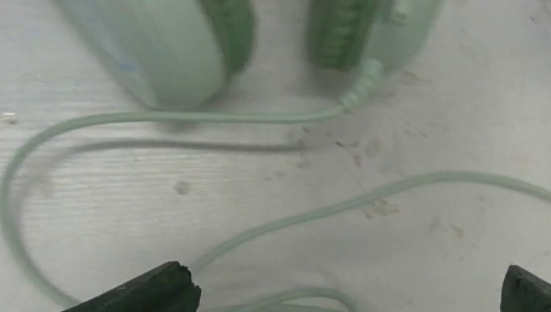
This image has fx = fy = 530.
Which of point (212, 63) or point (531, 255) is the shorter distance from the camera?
Closer: point (212, 63)

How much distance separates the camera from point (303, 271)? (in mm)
268 mm.

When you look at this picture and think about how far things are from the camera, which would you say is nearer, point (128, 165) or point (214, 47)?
Closer: point (214, 47)

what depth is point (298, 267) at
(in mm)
Roughly 268 mm from the viewpoint.

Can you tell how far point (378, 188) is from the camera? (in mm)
Point (378, 188) sits about 280 mm away.

